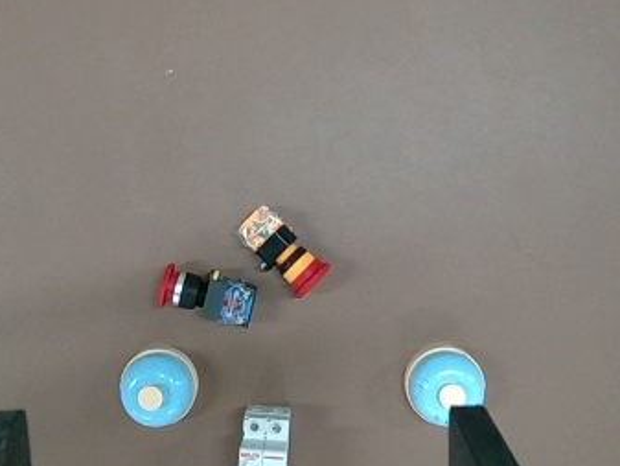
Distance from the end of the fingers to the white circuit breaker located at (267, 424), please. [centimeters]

Around 42.0 cm, I'd say.

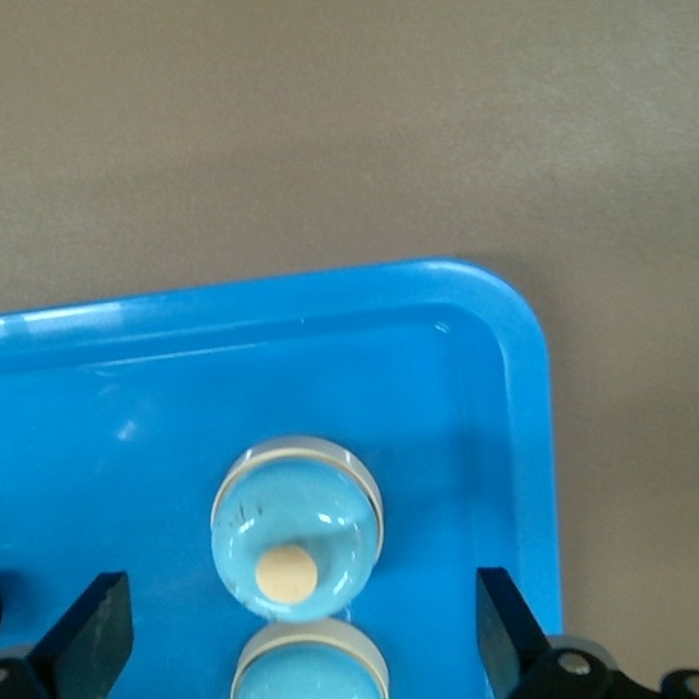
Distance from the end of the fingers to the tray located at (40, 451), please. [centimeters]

Around 12.6 cm, I'd say.

